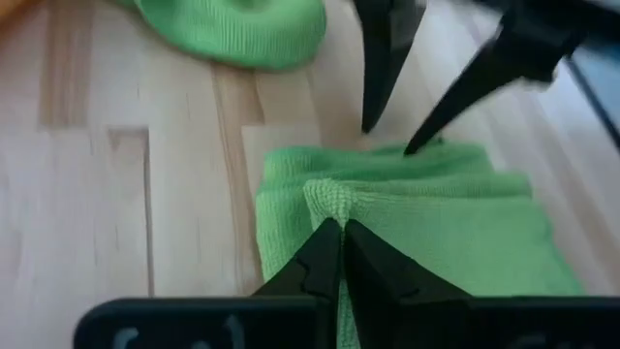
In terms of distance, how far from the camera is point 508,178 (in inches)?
7.38

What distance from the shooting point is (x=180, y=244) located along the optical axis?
13.3cm

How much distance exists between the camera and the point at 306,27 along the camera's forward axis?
181 mm

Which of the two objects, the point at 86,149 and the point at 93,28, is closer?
the point at 86,149

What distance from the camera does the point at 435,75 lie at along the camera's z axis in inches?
9.14

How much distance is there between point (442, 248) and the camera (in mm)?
154

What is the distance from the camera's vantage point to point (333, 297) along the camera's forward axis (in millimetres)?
60

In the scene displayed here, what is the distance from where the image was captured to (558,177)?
0.230m

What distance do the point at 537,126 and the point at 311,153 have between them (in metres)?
0.204

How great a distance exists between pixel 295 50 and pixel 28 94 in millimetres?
130

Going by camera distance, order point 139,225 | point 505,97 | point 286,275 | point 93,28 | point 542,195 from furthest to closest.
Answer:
1. point 505,97
2. point 542,195
3. point 93,28
4. point 139,225
5. point 286,275

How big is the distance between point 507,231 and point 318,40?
15.5 centimetres

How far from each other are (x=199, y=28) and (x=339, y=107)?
88mm

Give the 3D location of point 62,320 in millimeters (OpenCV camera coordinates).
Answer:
(-89, 51, 110)

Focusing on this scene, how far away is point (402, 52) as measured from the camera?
0.163 metres

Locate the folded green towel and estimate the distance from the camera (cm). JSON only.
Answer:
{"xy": [425, 218], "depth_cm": 15.4}

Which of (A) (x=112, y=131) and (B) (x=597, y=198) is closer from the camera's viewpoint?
(A) (x=112, y=131)

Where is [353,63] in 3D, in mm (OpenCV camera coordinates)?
(27, -76, 210)
